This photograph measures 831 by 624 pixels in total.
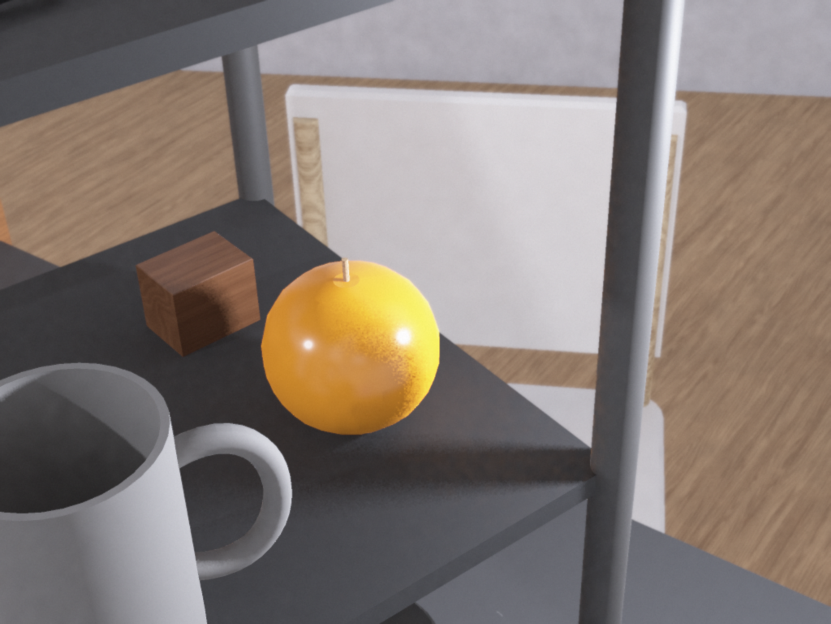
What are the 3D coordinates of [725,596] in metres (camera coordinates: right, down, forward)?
(0.190, 0.174, 0.791)

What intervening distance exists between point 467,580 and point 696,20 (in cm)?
253.0

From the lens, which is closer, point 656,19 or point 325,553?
point 656,19

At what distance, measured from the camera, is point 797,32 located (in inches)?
121.21

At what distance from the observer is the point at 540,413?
55.5cm

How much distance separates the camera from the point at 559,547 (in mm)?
828

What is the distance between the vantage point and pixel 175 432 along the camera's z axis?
0.55m

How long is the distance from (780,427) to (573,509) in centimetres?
143.4

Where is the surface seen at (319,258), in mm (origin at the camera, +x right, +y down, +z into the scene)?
(-49, -27, 656)

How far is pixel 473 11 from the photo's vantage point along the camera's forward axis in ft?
10.39

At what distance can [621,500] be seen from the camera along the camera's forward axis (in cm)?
52.7

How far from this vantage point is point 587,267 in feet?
4.75

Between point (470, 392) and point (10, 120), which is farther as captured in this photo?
point (470, 392)

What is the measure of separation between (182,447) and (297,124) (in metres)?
0.99

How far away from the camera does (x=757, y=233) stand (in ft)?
8.78

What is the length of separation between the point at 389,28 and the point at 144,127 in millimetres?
656

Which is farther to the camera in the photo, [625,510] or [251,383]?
[251,383]
